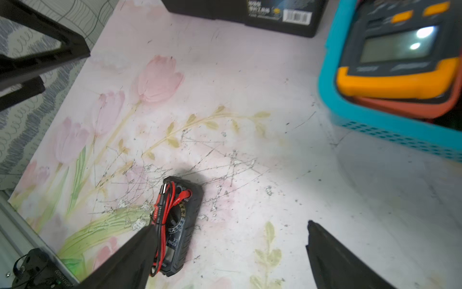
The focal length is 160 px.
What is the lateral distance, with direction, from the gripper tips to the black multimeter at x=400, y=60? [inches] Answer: 5.2 in right
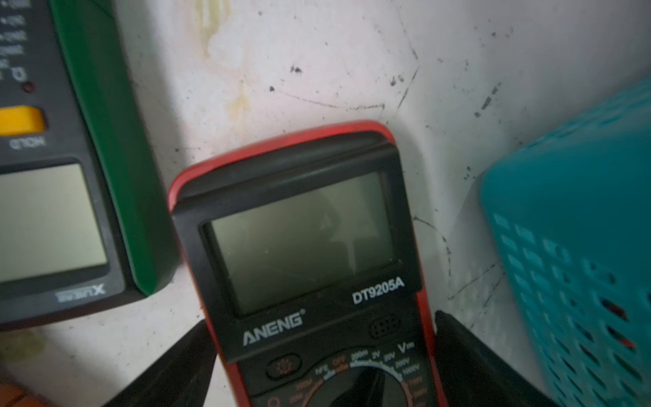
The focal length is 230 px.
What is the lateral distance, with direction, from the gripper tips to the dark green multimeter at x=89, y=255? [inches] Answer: 3.4 in left
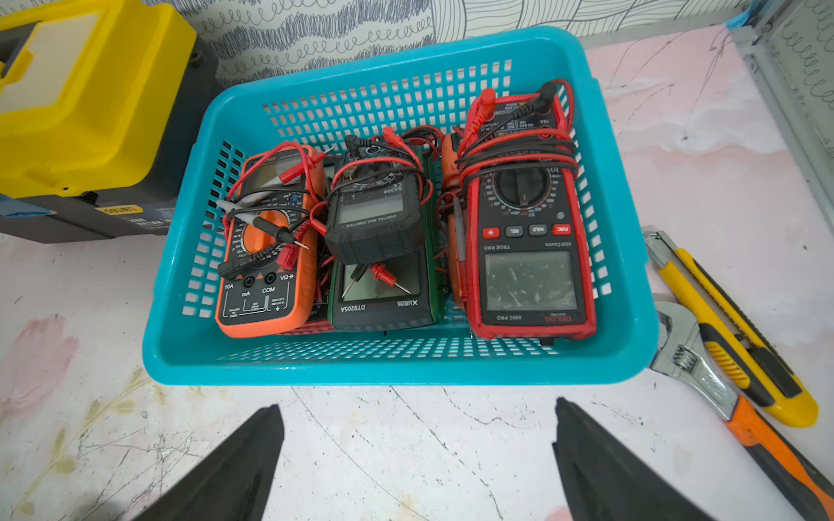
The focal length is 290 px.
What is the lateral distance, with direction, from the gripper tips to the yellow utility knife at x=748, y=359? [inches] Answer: 10.1 in right
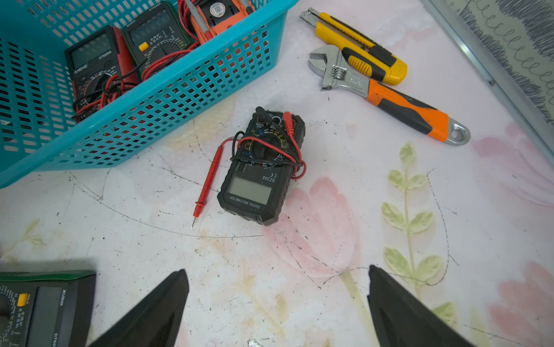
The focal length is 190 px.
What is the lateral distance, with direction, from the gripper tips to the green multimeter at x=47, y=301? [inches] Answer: 10.5 in left
